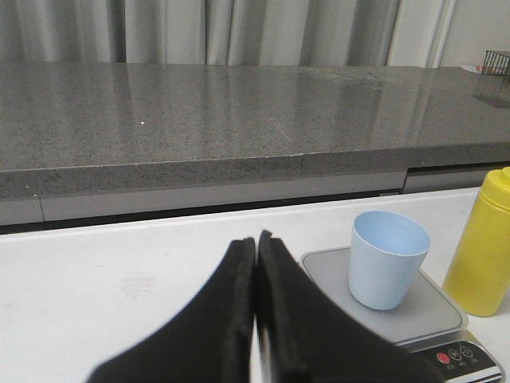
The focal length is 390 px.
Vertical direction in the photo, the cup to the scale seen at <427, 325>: down.
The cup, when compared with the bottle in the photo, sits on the left.
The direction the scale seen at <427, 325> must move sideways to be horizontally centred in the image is left.
